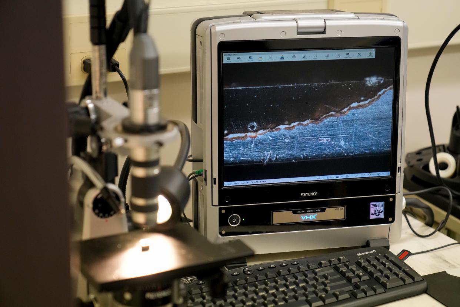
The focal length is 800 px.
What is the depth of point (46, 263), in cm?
89.7
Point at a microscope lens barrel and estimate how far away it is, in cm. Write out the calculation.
Location: (144, 82)
Opposite edges: (143, 33), (145, 125)
Apparent size = sqrt((145 - 143)^2 + (125 - 33)^2) = 92 px
True size ≈ 10.9 cm
Distance = focal length * true size / apparent size = 800 * 10.9 / 92 = 94.8 cm
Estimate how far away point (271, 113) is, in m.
1.355
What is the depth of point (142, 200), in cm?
99.4
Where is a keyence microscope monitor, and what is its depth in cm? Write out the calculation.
Location: (298, 128)
Opposite edges: (292, 249), (303, 12)
Apparent size = sqrt((303 - 292)^2 + (249 - 12)^2) = 237 px
True size ≈ 40.6 cm
Distance = focal length * true size / apparent size = 800 * 40.6 / 237 = 137.0 cm
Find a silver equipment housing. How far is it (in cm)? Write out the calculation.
Location: (211, 105)
Opposite edges: (270, 251), (286, 11)
Apparent size = sqrt((286 - 270)^2 + (251 - 11)^2) = 241 px
True size ≈ 40.6 cm
Distance = focal length * true size / apparent size = 800 * 40.6 / 241 = 134.8 cm
